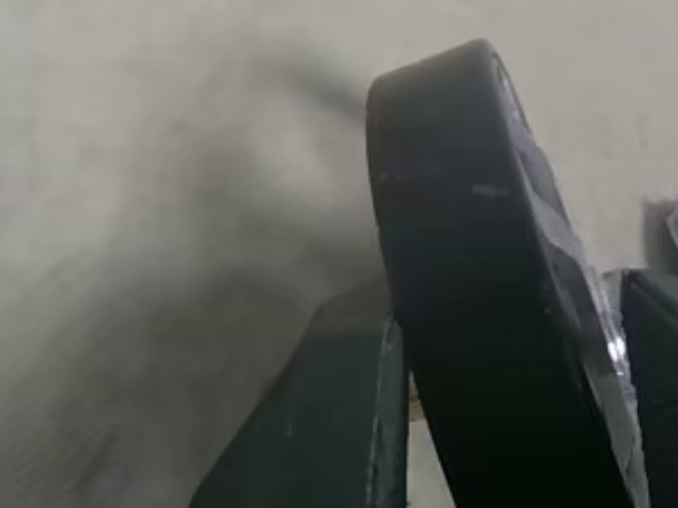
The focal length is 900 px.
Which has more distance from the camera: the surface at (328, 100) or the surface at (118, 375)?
surface at (328, 100)
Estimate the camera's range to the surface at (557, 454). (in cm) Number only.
7.6
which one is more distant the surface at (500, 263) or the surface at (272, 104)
surface at (272, 104)
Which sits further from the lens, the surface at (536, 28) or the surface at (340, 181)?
surface at (536, 28)
